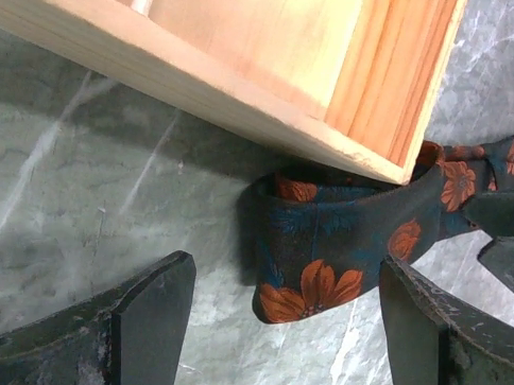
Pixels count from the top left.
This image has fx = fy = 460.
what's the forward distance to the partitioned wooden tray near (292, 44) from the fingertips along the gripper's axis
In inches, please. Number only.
3.1
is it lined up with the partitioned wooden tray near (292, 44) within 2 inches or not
Yes.
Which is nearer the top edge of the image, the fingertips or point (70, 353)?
The fingertips.
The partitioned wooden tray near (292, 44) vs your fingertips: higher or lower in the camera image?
Higher.
